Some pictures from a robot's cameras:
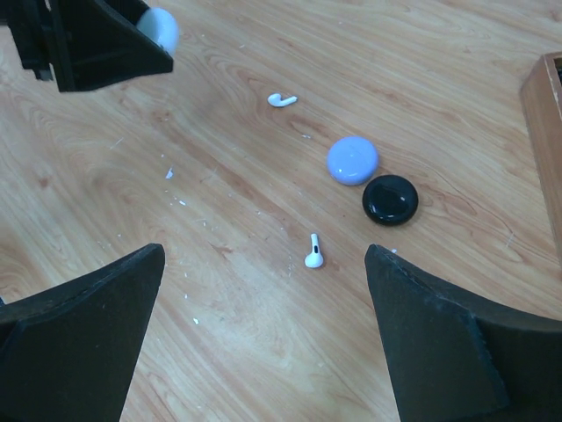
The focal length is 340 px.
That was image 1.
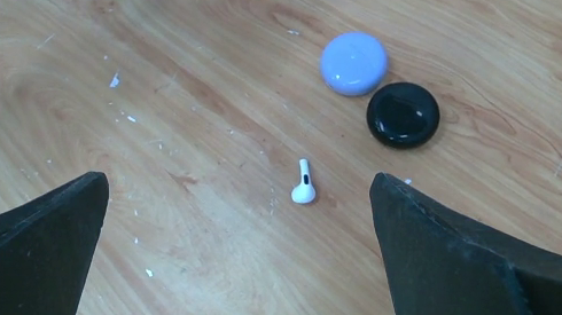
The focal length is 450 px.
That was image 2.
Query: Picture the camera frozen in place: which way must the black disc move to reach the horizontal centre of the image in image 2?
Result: Left.
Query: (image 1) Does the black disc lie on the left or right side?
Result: Right.
